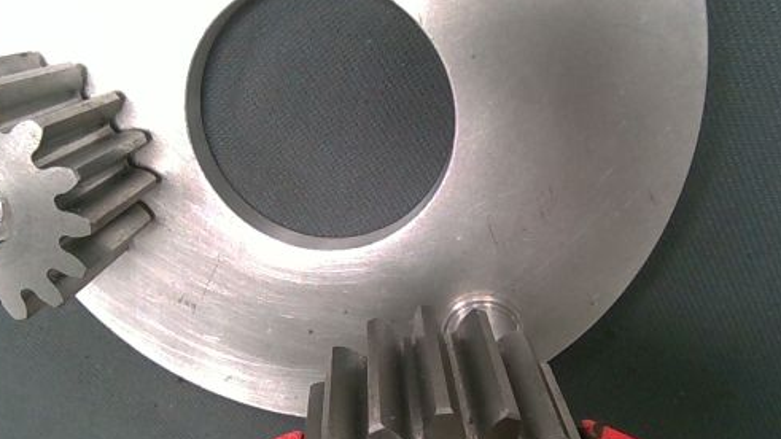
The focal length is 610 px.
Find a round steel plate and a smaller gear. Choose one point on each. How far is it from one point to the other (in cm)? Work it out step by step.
Round steel plate: pixel (565, 26), depth ≈ 10.4 cm
Smaller gear: pixel (10, 188), depth ≈ 9.4 cm
Gap in the image plane ≈ 9.4 cm
Depth gap = 10.4 - 9.4 = 1.0 cm
Straight-line distance = sqrt(gap in the image plane^2 + depth gap^2) = sqrt(9.4^2 + 1.0^2) = 9.5 cm
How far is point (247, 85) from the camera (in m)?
0.12
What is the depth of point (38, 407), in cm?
16.0
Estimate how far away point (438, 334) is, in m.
0.09
